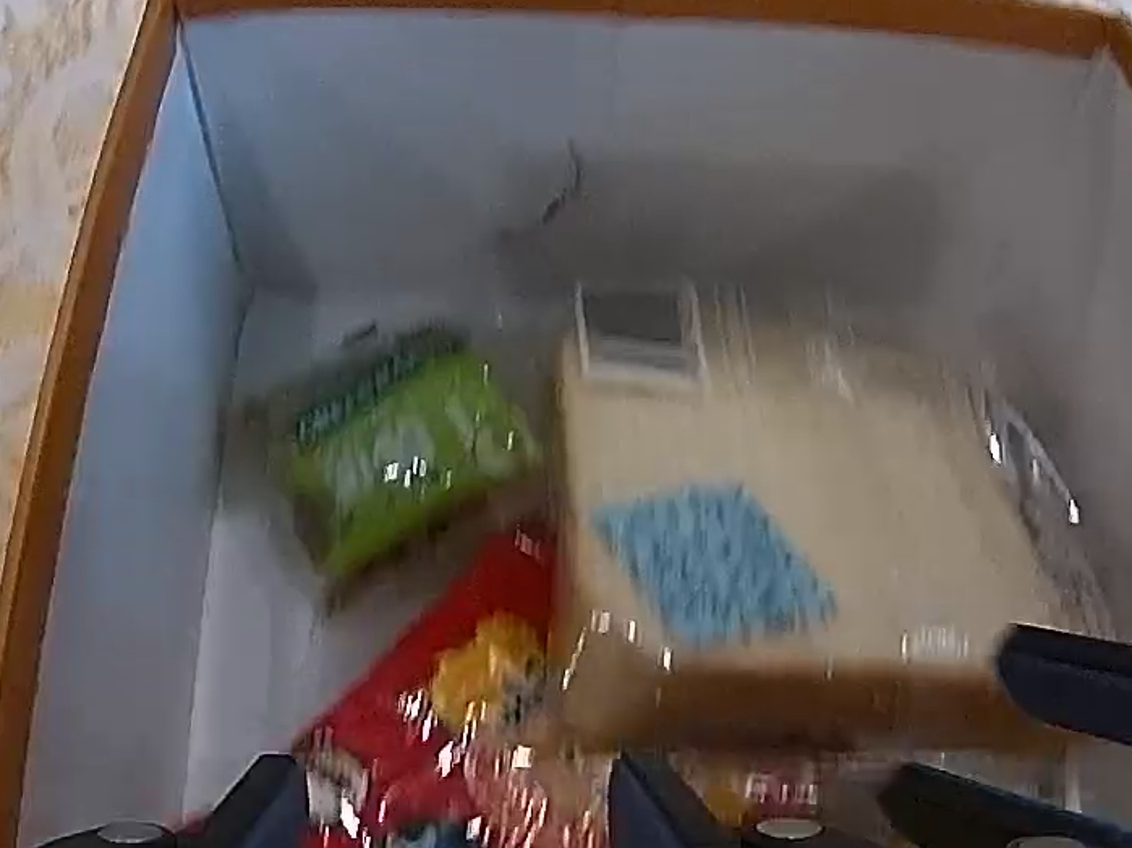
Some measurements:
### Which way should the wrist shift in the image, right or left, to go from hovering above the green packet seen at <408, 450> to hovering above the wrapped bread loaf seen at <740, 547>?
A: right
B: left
A

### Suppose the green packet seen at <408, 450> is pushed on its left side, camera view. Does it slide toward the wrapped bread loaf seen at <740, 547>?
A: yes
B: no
A

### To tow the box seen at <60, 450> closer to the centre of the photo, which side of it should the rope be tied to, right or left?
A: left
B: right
B

